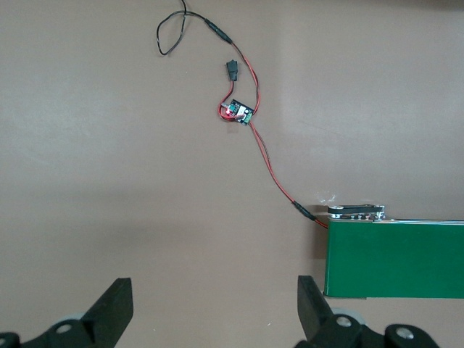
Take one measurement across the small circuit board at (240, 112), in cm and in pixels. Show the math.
Actual size ≈ 5.5 cm
Endpoints: (226, 105), (250, 118)
Apparent size = sqrt((250 - 226)^2 + (118 - 105)^2) = 27 px
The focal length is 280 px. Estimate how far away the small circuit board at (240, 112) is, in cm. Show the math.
Depth = focal length * actual size / apparent size = 280 * 5.5 / 27 = 57.0 cm
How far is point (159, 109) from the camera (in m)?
0.57
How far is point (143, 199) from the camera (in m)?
0.58
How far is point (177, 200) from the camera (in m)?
0.59
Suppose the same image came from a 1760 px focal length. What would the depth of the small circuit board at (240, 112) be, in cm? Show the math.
Depth = focal length * actual size / apparent size = 1760 * 5.5 / 27 = 358.5 cm
